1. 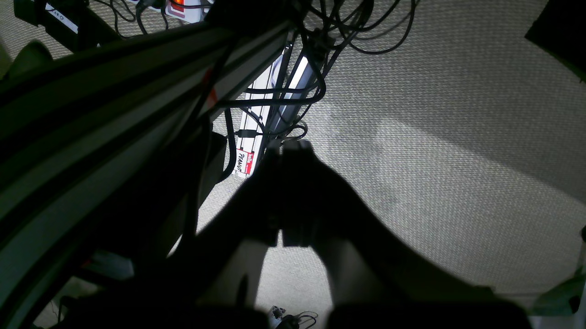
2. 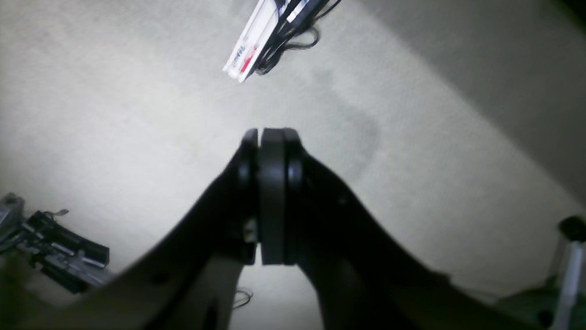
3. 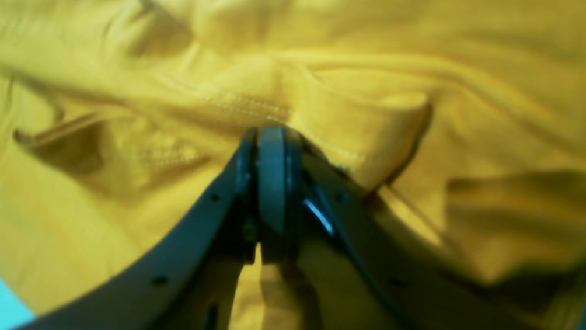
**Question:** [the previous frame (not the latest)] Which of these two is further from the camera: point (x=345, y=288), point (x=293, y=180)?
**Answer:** point (x=293, y=180)

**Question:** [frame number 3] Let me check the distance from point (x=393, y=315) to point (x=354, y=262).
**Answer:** approximately 1.5cm

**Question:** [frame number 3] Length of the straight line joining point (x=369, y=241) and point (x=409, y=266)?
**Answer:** approximately 0.9cm

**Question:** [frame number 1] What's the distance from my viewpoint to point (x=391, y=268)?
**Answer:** approximately 5.5cm

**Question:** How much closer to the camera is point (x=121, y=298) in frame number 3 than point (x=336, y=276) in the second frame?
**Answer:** 2.3cm

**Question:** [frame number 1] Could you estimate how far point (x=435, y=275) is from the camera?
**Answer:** approximately 5.3cm

